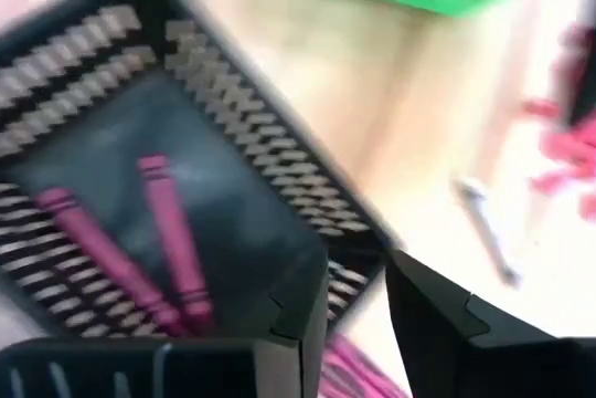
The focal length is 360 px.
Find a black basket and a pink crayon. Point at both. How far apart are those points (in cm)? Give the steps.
Black basket: pixel (116, 82), depth ≈ 16.1 cm
Pink crayon: pixel (160, 187), depth ≈ 17.2 cm
Difference in the image plane ≈ 4.9 cm
Depth difference = 17.2 − 16.1 = 1.1 cm
Total distance = √(difference in the image plane² + depth difference²) = √(4.9² + 1.1²) = 5.0 cm
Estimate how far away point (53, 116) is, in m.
0.149
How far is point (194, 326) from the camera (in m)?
0.170
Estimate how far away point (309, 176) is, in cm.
16.2
